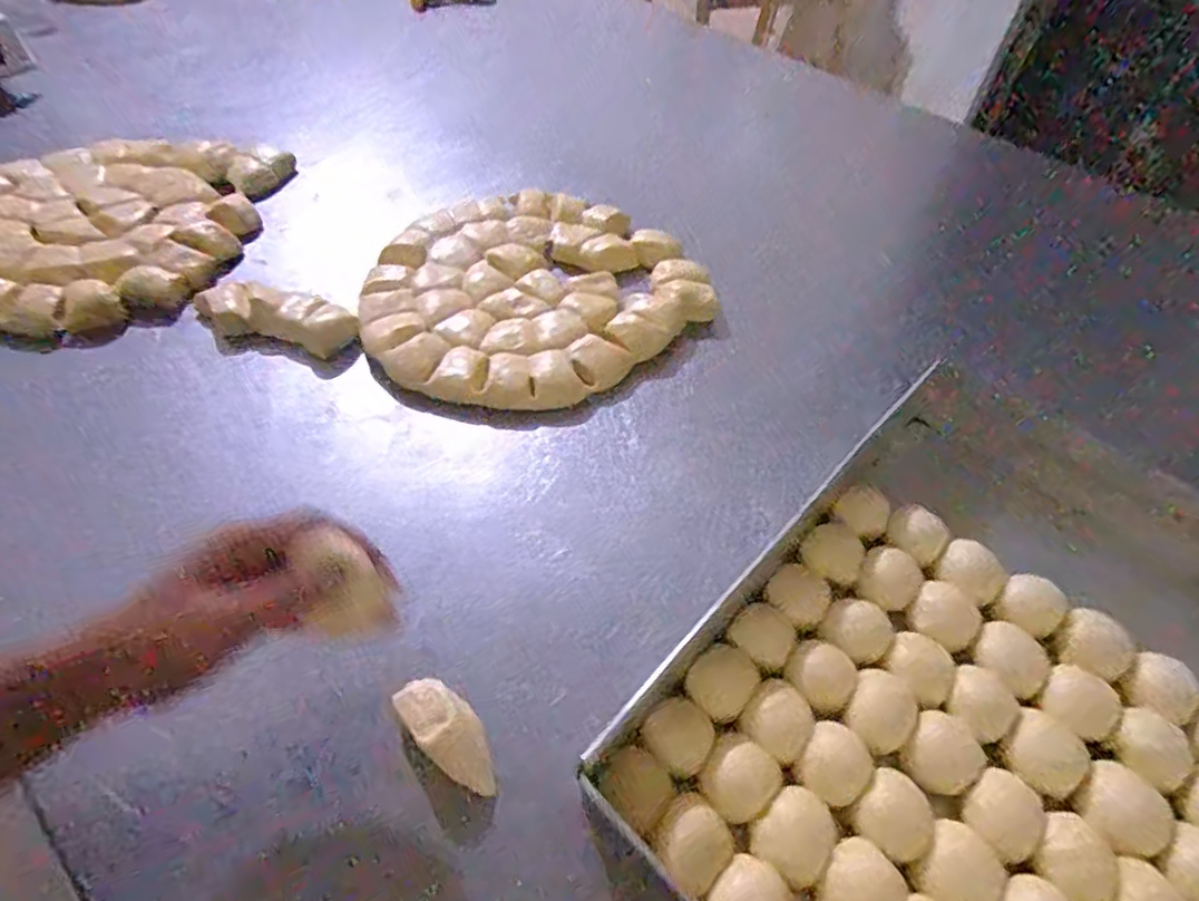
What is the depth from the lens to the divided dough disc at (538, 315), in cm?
62.3
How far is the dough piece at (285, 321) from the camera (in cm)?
58.1
